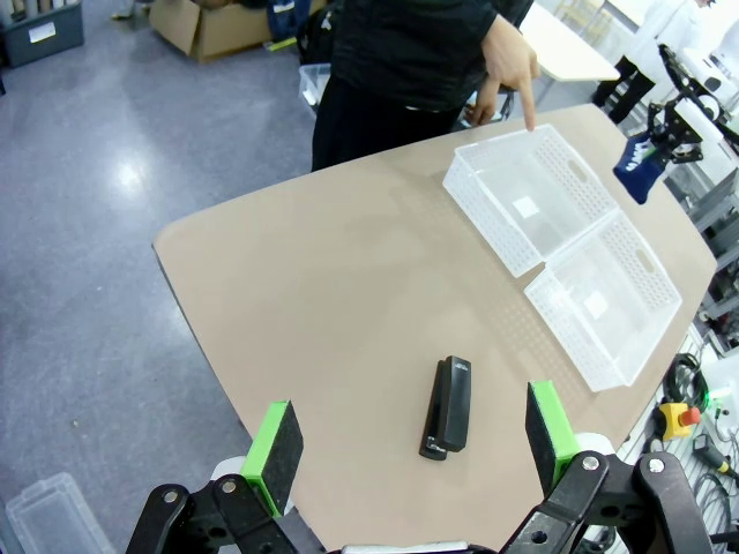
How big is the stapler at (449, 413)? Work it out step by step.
True span ~ 12.0 cm
Edge pixels: (440, 460), (461, 359)
Span in pixels = sqrt((461 - 440)**2 + (460 - 359)**2) = 103 px
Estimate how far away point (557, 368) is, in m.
0.56
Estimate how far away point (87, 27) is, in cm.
184.6
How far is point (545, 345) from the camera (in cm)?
57.2
